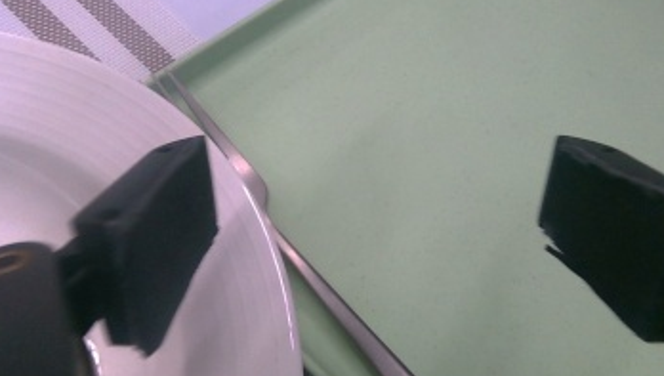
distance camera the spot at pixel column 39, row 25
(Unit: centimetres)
18.0 centimetres.
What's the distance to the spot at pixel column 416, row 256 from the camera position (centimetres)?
15.7 centimetres.
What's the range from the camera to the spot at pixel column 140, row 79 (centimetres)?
17.6 centimetres.
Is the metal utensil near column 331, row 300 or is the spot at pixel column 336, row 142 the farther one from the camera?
The spot at pixel column 336, row 142.
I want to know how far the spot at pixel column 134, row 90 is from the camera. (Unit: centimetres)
13.4 centimetres.
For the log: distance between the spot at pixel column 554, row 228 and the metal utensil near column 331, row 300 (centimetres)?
8.0 centimetres.
